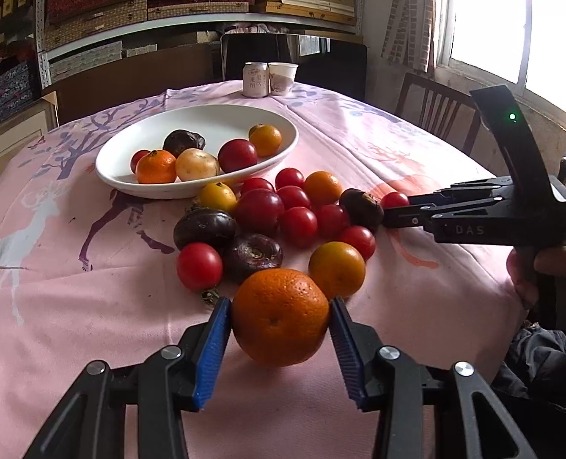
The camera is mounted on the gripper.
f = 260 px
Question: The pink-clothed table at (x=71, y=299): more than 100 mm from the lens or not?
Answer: yes

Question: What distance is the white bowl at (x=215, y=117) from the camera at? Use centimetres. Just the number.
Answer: 38.7

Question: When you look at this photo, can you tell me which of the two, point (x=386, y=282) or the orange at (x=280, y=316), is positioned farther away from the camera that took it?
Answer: point (x=386, y=282)

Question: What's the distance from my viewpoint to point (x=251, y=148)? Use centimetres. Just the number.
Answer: 25.0

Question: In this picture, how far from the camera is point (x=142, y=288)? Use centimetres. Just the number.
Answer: 16.4

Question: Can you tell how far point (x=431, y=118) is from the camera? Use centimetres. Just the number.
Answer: 83.8

